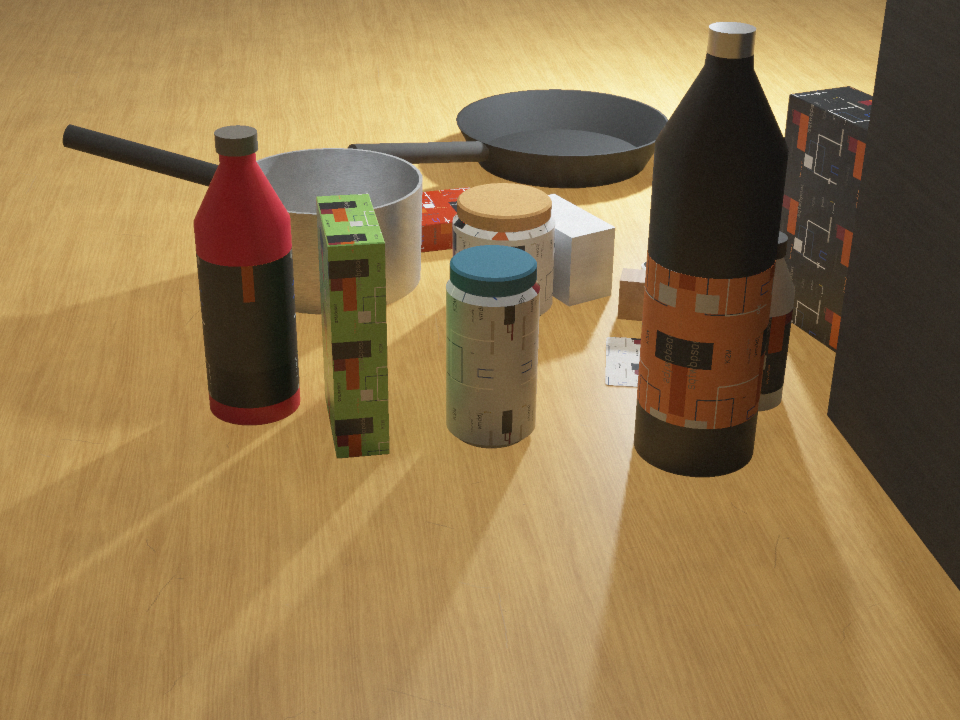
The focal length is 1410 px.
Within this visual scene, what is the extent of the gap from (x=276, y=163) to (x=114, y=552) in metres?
0.511

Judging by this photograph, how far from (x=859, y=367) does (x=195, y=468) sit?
0.484 m

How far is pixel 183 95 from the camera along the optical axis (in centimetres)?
179.9

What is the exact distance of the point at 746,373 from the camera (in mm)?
974

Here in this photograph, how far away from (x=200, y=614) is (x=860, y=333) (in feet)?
1.647

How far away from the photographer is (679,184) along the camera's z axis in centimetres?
91.4

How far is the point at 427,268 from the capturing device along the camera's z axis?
1324 millimetres

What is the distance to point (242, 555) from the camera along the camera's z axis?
91.4 cm

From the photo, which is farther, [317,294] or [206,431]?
[317,294]

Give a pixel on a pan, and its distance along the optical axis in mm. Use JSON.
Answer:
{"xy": [547, 133], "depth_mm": 1667}

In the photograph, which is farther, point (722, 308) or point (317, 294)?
point (317, 294)

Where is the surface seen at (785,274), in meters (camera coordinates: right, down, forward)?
(0.228, -0.064, 1.050)

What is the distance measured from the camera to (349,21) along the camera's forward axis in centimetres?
214.2

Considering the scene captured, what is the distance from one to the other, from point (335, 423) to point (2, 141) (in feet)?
2.716

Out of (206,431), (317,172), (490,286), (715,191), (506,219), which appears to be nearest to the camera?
(715,191)

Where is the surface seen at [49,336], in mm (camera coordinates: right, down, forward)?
(-364, -20, 1190)

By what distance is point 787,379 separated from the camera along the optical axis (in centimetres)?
113.6

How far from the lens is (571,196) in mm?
1495
